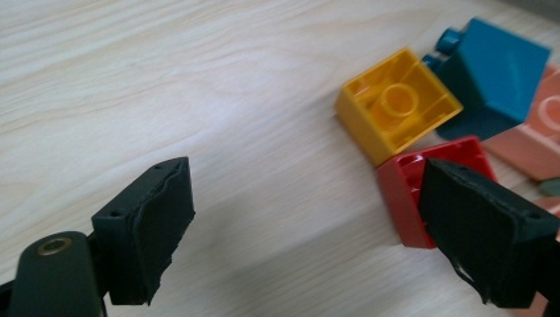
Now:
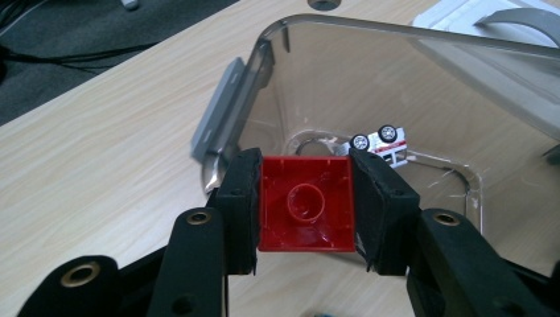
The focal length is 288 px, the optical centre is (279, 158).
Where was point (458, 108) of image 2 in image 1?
out of view
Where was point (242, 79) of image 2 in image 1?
out of view
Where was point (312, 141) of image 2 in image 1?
out of view
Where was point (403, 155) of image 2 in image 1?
out of view
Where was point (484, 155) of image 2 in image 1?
out of view
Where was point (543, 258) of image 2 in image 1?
out of view
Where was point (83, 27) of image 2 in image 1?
out of view
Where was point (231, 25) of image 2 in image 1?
out of view
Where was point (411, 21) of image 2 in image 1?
out of view
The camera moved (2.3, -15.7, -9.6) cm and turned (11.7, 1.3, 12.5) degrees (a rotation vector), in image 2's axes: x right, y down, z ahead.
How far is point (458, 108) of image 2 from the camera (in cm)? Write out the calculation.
Match in image 1: out of view, so can't triangulate
Depth ≈ 32.2 cm
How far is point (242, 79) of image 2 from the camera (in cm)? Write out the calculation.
Match in image 1: out of view, so can't triangulate
Depth ≈ 19.6 cm
